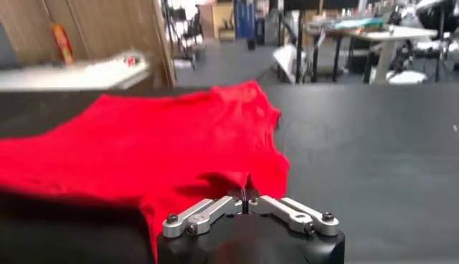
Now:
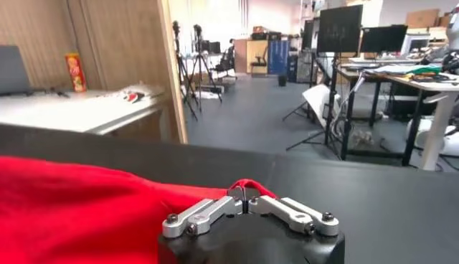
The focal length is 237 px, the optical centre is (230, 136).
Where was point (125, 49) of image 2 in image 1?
[107, 17]
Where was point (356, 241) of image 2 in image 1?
[318, 112]
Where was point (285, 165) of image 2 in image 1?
[273, 88]
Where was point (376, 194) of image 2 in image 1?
[329, 95]
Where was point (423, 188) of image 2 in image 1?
[355, 90]
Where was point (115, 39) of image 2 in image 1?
[96, 8]
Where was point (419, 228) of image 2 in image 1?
[350, 104]
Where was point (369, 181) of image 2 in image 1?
[325, 90]
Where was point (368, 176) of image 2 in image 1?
[325, 88]
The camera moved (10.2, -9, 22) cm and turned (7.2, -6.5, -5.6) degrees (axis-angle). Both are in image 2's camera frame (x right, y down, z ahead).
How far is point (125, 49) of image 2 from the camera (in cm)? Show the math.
Same point in image 1: (107, 17)
Lens distortion: small
With the camera's turn undone = (107, 17) rotated by (-7.2, 6.5, 5.6) degrees = (154, 48)
Parallax in x = 154 - 125 = 29 px
Pixels from centre = 154 - 230 = -76 px
Depth = (focal length * move right - pixels from centre * move ahead) / parallax = (237 * 10.2 - (-76) * 22) / 29 = (2417.4 - (-1672)) / 29 = 4089.4 / 29 = 141.0 cm
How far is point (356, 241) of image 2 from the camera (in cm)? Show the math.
Same point in image 1: (318, 112)
Lens distortion: small
With the camera's turn undone = (318, 112) rotated by (-7.2, 6.5, 5.6) degrees = (350, 152)
Parallax in y = 152 - 241 = -89 px
Pixels from centre = 152 - 136 = 16 px
Depth = (focal length * move down - pixels from centre * move ahead) / parallax = (237 * (-9) - 16 * 22) / (-89) = (-2133 - 352) / (-89) = -2485 / (-89) = 27.9 cm
